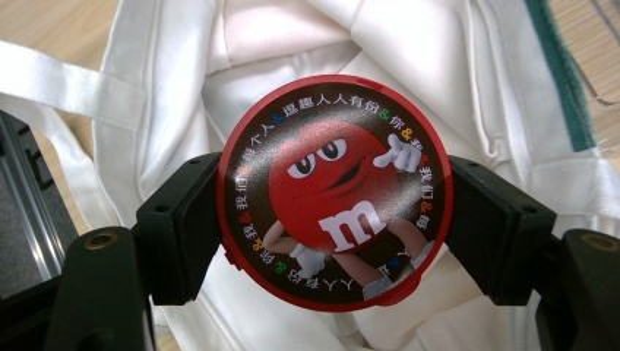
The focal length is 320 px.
Compared to 1 inch, is the round red candy tin wider?
[A] No
[B] Yes

B

How far into the scene is the round red candy tin, counting from the camera?
[A] 6.7 inches
[B] 3.4 inches

B

Looking at this photo, what's the depth of the bag?
[A] 13.5 inches
[B] 6.8 inches

B

